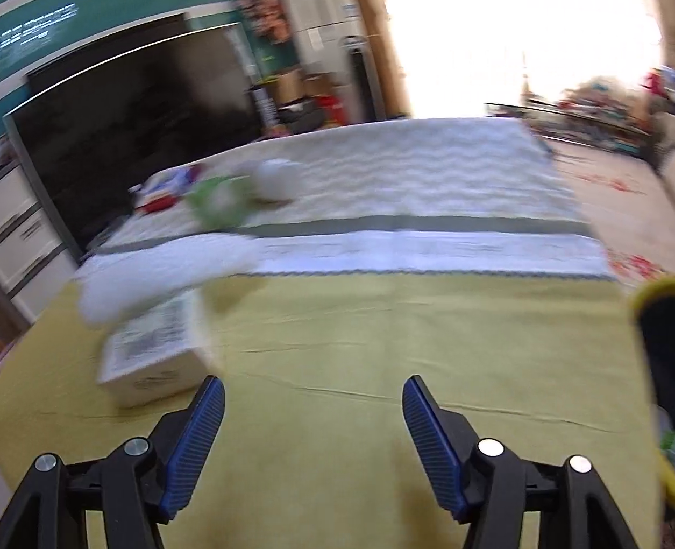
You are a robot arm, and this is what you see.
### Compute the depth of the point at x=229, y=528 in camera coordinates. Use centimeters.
Looks like 11 cm.

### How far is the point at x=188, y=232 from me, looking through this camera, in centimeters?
The camera is 35 cm from the point at x=188, y=232.

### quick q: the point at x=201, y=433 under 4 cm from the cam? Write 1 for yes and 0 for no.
0

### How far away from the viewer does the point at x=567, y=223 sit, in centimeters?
Maybe 23 cm.

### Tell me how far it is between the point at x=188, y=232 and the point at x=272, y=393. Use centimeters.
I'd say 26 cm.

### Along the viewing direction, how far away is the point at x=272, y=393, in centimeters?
Somewhere near 17 cm.

